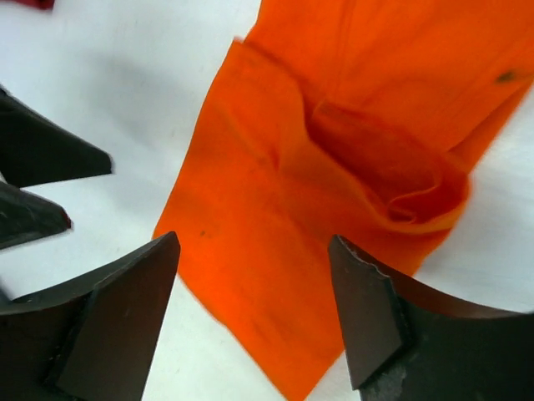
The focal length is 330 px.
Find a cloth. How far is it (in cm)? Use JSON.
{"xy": [349, 119], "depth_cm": 19.9}
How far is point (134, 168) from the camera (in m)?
0.342
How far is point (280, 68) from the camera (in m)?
0.230
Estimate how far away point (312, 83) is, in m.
0.220
